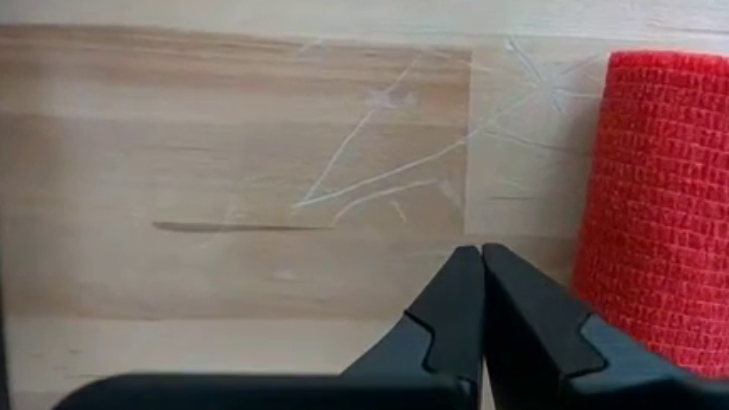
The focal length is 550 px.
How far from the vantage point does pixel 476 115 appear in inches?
4.77

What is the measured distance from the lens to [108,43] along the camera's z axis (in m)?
0.13

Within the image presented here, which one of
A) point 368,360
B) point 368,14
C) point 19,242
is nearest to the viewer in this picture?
point 368,360

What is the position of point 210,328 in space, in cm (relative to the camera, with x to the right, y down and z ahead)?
(-3.8, 3.0, 14.3)

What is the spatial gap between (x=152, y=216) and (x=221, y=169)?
0.070 ft

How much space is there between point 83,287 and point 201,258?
3.1 centimetres

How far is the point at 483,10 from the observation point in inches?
4.59

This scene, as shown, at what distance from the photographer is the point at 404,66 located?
12.2 centimetres

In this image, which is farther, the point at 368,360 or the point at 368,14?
the point at 368,14

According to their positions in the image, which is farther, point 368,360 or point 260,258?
point 260,258

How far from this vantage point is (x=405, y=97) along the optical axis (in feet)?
0.40

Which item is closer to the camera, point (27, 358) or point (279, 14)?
point (279, 14)

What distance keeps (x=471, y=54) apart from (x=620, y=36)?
3.3 centimetres

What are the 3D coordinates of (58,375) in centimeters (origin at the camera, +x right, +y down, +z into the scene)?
(-7.7, 4.3, 15.2)

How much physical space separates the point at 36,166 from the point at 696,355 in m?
0.15

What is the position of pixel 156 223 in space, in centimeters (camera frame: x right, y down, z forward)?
(-5.0, 0.4, 13.9)

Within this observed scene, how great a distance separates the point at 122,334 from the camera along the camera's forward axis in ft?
0.48

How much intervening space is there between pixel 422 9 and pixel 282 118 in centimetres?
4.1

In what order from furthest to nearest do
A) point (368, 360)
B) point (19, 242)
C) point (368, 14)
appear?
point (19, 242)
point (368, 14)
point (368, 360)

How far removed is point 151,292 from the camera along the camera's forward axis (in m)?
0.14

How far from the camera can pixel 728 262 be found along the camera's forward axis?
0.325 ft

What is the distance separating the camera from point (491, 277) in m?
0.09
